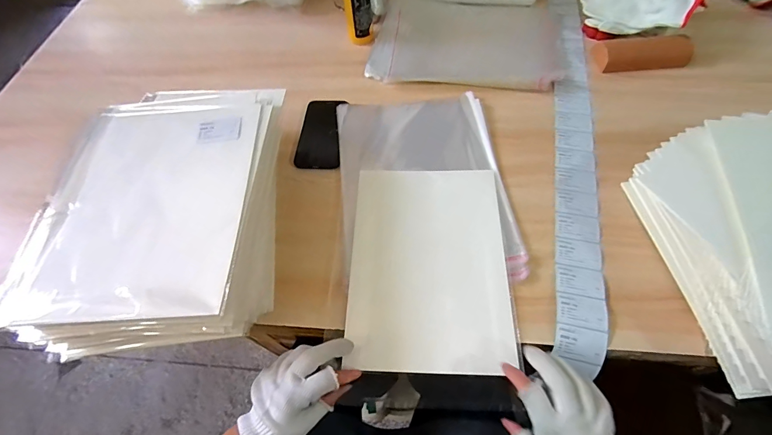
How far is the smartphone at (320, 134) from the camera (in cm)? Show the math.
Edge pixels: (324, 100), (315, 169)
Physical span parallel to the image plane: about 11.9 cm
Span in pixels = sqrt((324 - 315)^2 + (169 - 100)^2) = 70 px
Focal length: about 370 px
Distance from the camera = focal length * physical span / span in pixels = 370 * 11.9 / 70 = 62.9 cm
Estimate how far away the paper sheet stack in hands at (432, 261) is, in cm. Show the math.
Edge pixels: (431, 171), (431, 373)
Physical span parallel to the image plane: about 27.5 cm
Span in pixels = 373 - 171 = 202 px
Distance from the camera = focal length * physical span / span in pixels = 370 * 27.5 / 202 = 50.4 cm
